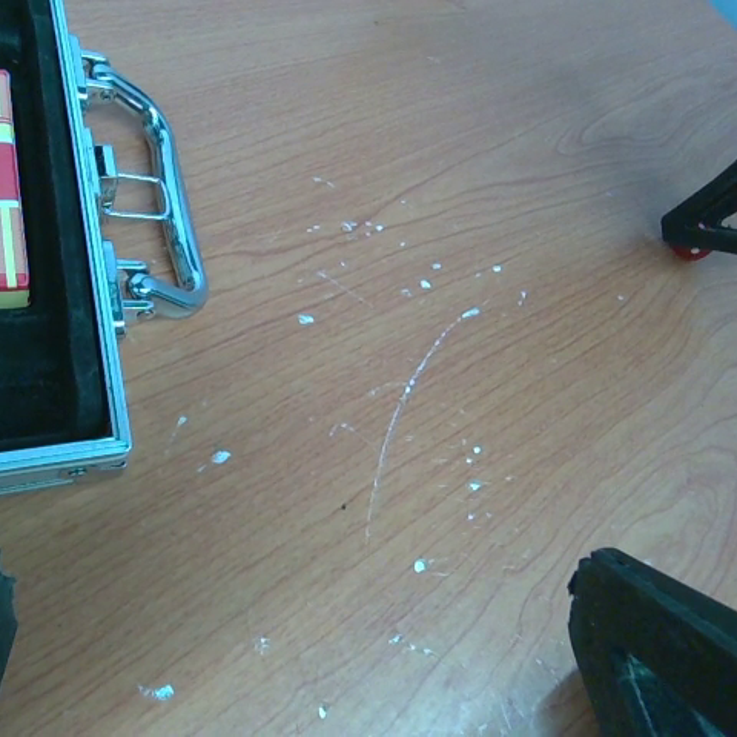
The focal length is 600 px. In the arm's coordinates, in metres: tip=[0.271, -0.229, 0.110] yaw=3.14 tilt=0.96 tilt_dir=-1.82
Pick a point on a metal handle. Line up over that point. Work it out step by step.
Metal handle: at (174, 300)
Where the gripper would land: (182, 634)
Error right in the picture ~ -0.015 m
Error up in the picture ~ 0.101 m
Picture right, in the arm's axes = (cos(yaw), sin(yaw)) = (cos(3.14), sin(3.14)) = (-1.000, 0.002)
Picture up, in the arm's axes = (-sin(yaw), cos(yaw)) = (-0.002, -1.000)
Move = error right * picture right + error up * picture up = -0.015 * (-1.000, 0.002) + 0.101 * (-0.002, -1.000) = (0.015, -0.101) m
New position = tip + move = (0.271, -0.229) + (0.015, -0.101) = (0.286, -0.330) m
Distance to move = sqrt(0.015**2 + (-0.101)**2) = 0.102 m
Lined up before moving (within 0.02 m)? 0.102 >= 0.02, so no
